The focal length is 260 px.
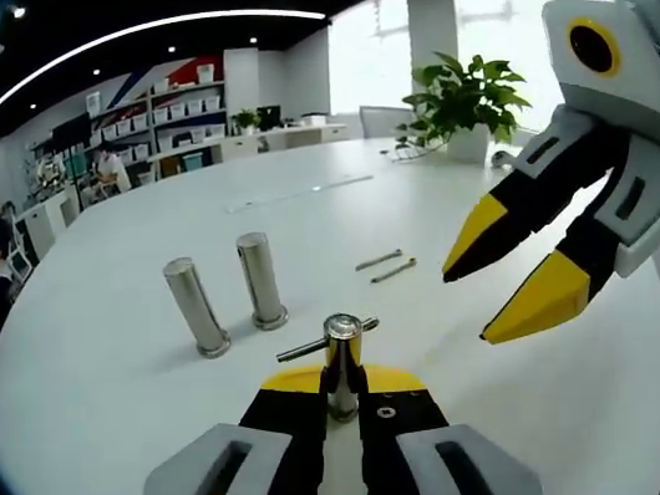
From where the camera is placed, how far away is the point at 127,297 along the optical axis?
8.07 inches

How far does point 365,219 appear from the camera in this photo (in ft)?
1.092

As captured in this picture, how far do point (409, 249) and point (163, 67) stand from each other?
5687 mm

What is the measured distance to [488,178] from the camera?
534mm

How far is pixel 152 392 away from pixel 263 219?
269 millimetres

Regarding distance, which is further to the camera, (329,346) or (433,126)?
(433,126)

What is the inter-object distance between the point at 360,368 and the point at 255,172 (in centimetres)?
63.7

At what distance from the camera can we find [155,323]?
17.6 centimetres

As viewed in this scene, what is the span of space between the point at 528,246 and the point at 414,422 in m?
0.286

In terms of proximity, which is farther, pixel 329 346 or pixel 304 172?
pixel 304 172

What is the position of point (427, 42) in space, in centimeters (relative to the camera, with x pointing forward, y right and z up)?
(207.0, 103.3, 221.9)

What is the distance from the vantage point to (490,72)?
0.544 meters

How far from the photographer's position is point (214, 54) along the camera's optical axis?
3.747m

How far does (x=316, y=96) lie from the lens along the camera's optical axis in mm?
4103

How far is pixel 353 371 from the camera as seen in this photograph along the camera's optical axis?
0.097 meters

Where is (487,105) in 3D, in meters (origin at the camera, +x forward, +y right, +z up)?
(0.574, 0.445, 0.409)

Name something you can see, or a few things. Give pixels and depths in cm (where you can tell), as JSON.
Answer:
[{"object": "curved ceiling light strip", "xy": [147, 25]}, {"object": "potted plant", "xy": [466, 101], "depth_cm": 59.2}]
